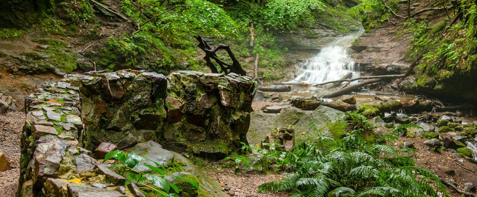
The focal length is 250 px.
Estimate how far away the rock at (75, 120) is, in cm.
251.8
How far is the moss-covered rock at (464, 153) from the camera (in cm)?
644.9
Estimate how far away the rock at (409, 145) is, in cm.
656.6
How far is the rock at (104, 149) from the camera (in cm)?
293.0
